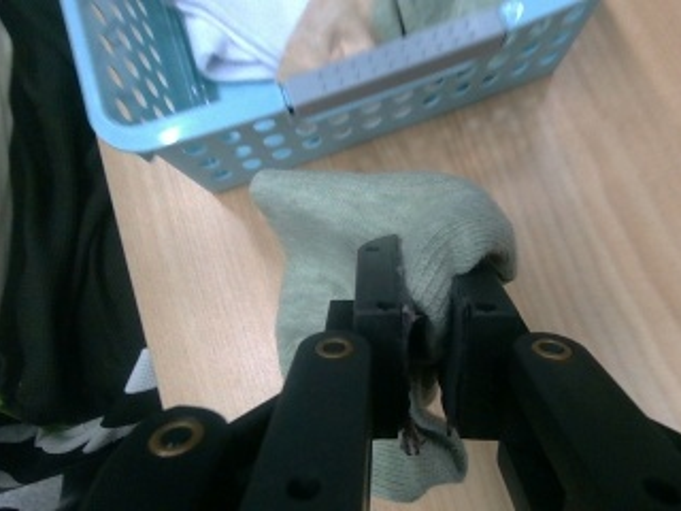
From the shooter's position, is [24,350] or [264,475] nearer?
[264,475]

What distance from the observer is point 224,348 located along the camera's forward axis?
0.741 feet

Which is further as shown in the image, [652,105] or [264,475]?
[652,105]

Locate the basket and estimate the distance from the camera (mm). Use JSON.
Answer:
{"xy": [271, 113], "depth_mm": 159}

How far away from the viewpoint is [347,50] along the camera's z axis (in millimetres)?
216

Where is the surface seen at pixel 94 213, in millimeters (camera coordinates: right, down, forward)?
(-149, -25, 290)

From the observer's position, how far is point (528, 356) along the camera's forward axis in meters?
0.07

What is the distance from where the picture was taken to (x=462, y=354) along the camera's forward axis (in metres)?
0.08

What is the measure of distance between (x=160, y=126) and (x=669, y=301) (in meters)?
0.23

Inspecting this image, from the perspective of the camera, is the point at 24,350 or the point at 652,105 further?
the point at 24,350

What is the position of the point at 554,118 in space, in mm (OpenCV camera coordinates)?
(110, -71, 231)

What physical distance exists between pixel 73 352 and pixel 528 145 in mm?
289

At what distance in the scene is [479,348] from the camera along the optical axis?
3.03 inches

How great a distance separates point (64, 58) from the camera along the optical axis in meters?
0.29

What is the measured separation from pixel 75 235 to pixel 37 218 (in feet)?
0.07

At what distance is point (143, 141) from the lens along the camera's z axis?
0.528ft

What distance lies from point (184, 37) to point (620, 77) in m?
0.24

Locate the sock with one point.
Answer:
[388,228]

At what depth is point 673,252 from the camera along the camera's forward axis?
21.1 cm
